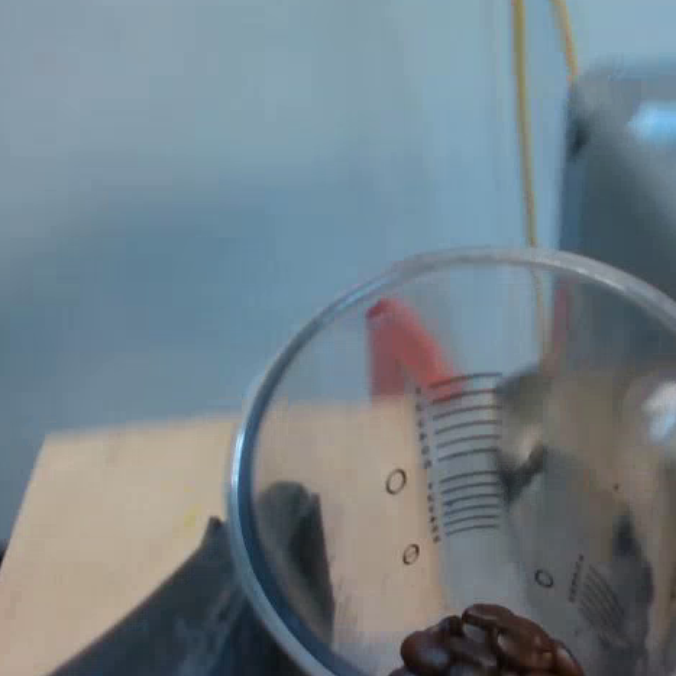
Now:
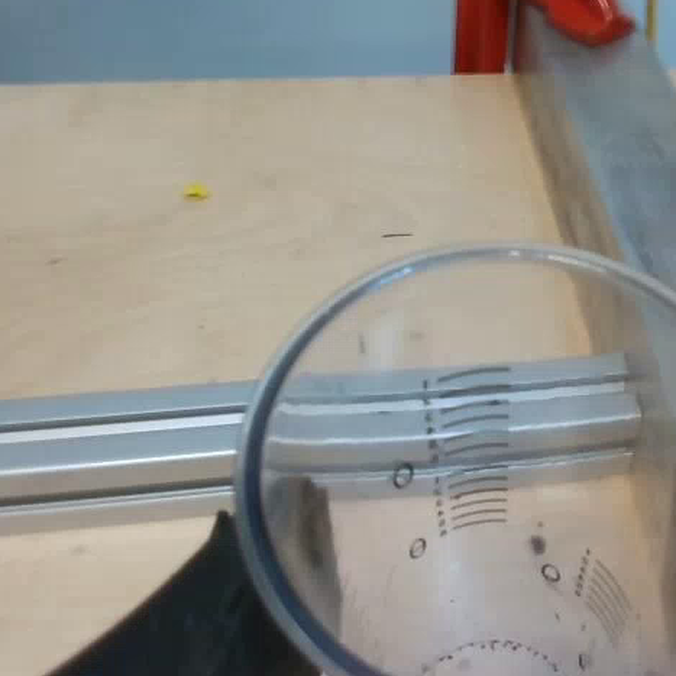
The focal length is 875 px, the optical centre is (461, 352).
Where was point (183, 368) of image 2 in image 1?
hidden
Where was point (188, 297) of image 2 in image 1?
hidden
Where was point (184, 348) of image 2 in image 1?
hidden
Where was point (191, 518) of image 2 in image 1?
out of view
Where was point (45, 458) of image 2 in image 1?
out of view
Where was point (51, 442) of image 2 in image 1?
out of view
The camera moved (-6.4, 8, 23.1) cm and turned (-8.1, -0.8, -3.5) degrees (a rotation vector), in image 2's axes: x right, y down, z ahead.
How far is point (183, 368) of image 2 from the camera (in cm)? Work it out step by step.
Same point in image 1: hidden, so can't triangulate
Depth ≈ 31.5 cm
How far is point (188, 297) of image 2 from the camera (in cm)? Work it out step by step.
Same point in image 1: hidden, so can't triangulate
Depth ≈ 34.2 cm
